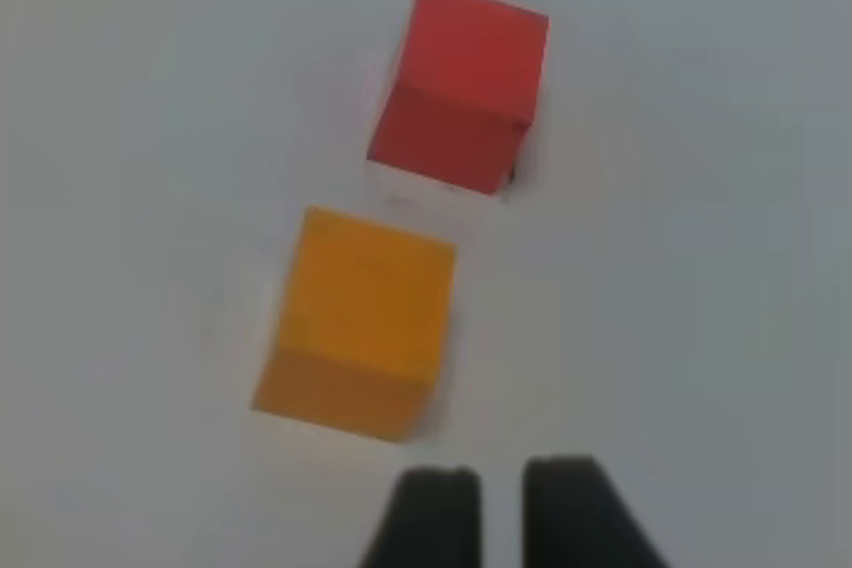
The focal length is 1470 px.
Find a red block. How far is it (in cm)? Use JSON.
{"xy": [459, 115], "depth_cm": 40.5}
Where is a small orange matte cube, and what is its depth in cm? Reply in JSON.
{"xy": [367, 299], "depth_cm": 35.6}
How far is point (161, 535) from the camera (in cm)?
35.1
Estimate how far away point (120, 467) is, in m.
0.358
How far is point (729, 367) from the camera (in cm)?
42.3
